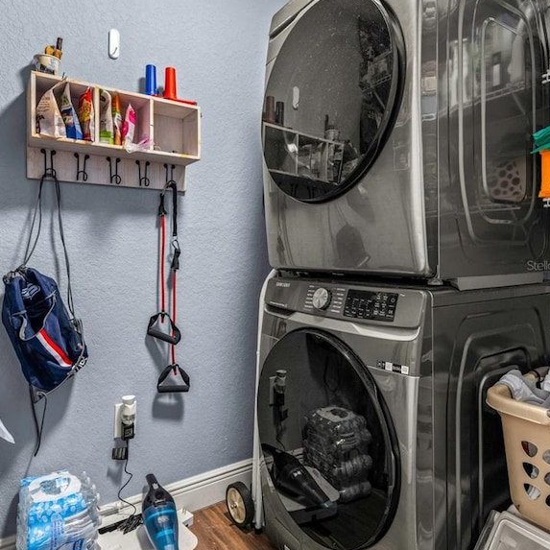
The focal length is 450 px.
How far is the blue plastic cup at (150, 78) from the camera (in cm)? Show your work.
Endpoints: (151, 64), (151, 95)
True size ≈ 12.1 cm
Size in the image = 95 - 64 = 31 px
Depth = focal length · true size / size in the image = 450 · 12.1 / 31 = 175.6 cm
